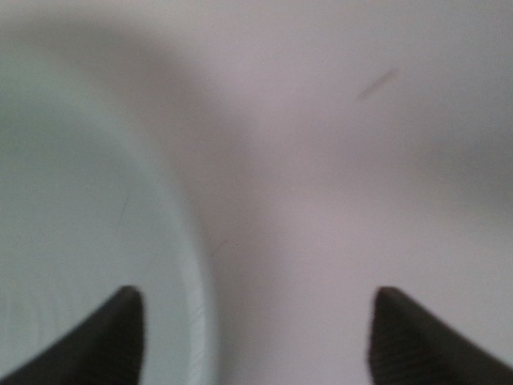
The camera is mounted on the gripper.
The side of the gripper that the green bowl located at (16, 214) is on is the left.
The approach depth from the fingertips to the green bowl located at (16, 214) is about 88 mm.
